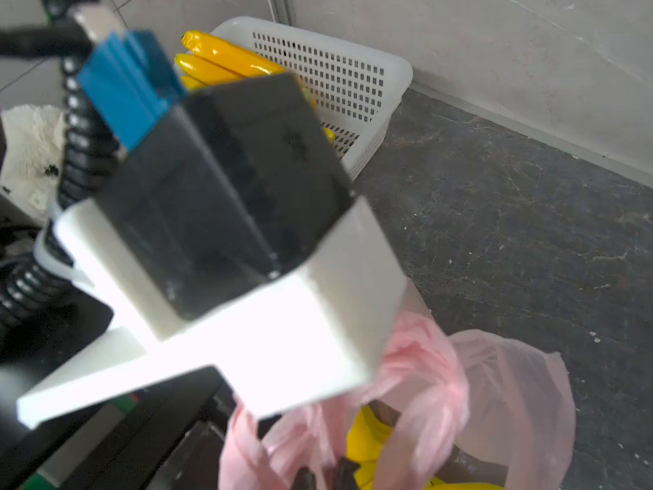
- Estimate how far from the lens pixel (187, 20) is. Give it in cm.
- ~63.2cm.
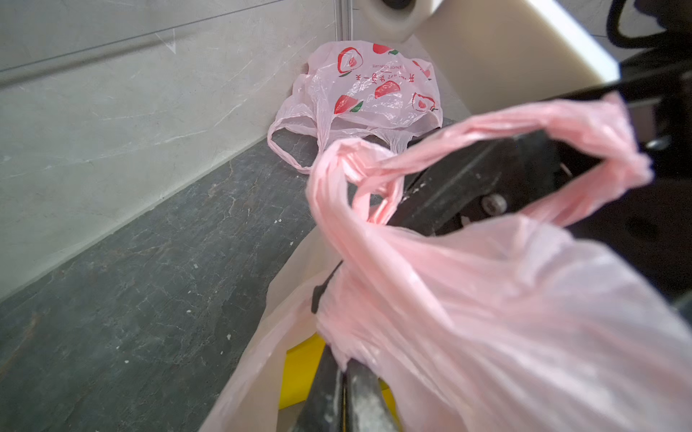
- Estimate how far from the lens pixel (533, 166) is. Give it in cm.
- ~6.7cm.
